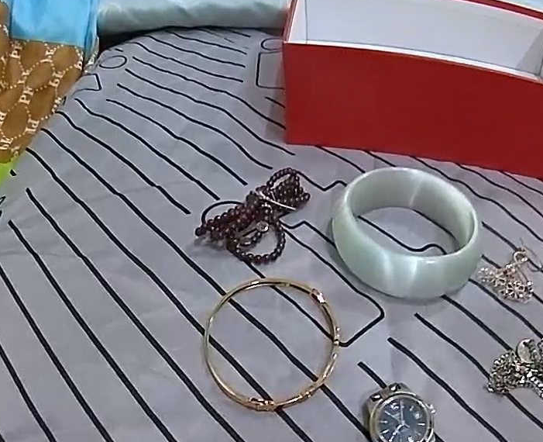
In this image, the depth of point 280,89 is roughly 340 millimetres.
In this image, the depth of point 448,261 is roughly 193 millimetres.
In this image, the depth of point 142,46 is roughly 418 millimetres.
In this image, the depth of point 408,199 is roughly 244 millimetres.
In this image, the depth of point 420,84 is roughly 246 millimetres.
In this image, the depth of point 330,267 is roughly 216 millimetres.
